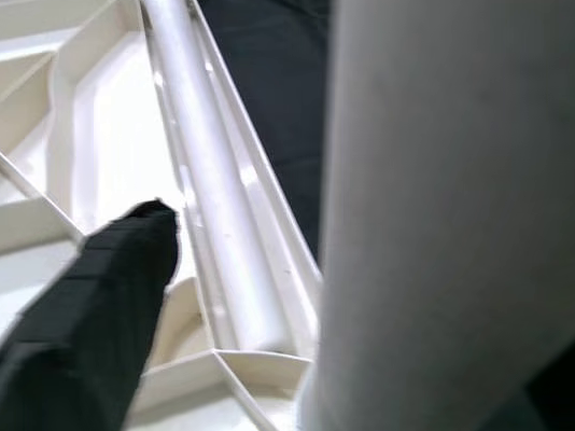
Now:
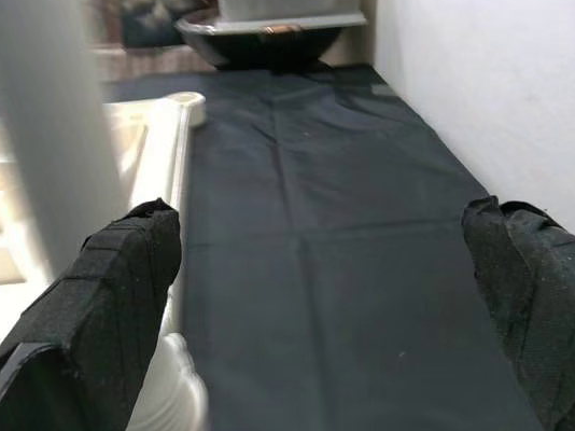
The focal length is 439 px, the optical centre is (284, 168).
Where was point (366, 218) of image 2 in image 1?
hidden
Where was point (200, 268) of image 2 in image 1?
[304, 195]
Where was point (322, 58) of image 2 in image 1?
out of view
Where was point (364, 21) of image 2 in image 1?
out of view
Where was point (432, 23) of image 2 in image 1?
out of view
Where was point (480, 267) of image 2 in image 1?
on the gripper
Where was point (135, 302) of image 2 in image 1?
on the gripper
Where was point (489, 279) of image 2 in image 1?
on the gripper
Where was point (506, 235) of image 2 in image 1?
on the gripper
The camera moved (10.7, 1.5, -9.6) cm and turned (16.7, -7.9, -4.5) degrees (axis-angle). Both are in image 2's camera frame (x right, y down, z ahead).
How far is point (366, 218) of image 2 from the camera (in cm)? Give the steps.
Match in image 1: hidden, so can't triangulate
Depth: about 39.3 cm
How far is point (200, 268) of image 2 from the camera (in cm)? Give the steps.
Match in image 1: (304, 195)
Lens distortion: small
Corrected for the turn = (304, 195) rotated by (-16.7, 7.9, 4.5) degrees = (361, 336)
Parallax in x = 361 - 200 = 161 px
Pixels from centre = 361 - 284 = 77 px
Depth = (focal length * move right - pixels from centre * move ahead) / parallax = (439 * 10.7 - 77 * (-9.6)) / 161 = (4697.3 - (-739.2)) / 161 = 5436.5 / 161 = 33.8 cm
